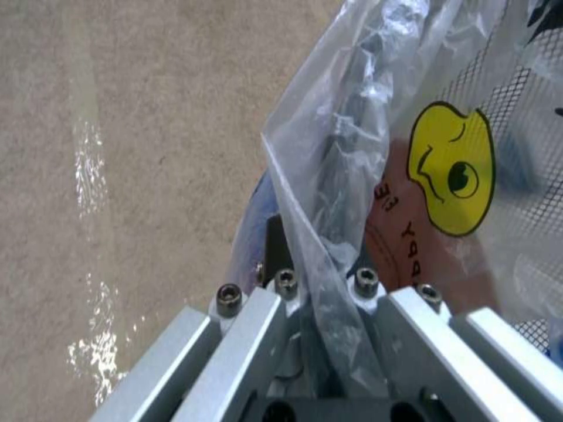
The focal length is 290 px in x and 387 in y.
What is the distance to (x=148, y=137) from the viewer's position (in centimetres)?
49.1

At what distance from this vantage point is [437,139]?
0.177m

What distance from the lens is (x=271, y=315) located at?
0.082 metres

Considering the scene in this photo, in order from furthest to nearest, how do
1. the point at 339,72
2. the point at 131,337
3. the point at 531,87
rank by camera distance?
the point at 131,337 > the point at 531,87 > the point at 339,72

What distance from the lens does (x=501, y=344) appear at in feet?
0.232

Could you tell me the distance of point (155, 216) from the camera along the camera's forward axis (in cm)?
44.9

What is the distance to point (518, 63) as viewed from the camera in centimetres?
14.2

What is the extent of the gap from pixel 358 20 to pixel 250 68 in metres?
0.523

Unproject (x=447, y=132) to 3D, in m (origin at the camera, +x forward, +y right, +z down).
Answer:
(0.174, 0.101, -0.036)

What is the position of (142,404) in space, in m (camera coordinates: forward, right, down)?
(0.061, -0.030, 0.031)

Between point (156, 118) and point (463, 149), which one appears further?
point (156, 118)

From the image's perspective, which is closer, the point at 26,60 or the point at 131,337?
the point at 131,337

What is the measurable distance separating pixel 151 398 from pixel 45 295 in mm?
429

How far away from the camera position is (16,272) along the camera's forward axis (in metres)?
0.379

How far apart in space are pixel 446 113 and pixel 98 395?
43.2cm

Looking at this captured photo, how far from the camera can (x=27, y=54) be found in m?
0.491

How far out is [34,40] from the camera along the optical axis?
0.504 metres

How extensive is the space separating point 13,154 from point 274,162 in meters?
0.514

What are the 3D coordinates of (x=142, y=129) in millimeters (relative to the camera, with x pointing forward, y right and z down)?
(494, -241, -106)

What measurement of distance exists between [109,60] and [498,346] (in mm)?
635

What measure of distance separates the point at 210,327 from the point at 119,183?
44.3 cm

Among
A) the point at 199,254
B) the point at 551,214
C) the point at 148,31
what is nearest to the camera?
the point at 551,214

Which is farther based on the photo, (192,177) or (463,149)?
(192,177)
